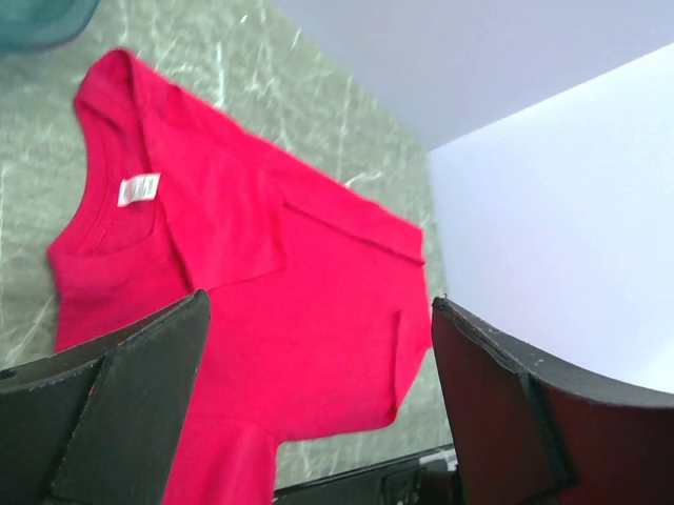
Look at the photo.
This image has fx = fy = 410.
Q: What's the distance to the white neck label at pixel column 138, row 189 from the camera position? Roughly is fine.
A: Approximately 36 centimeters
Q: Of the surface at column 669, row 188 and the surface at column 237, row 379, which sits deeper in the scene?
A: The surface at column 669, row 188
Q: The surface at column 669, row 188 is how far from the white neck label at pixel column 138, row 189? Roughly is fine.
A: Approximately 87 centimeters
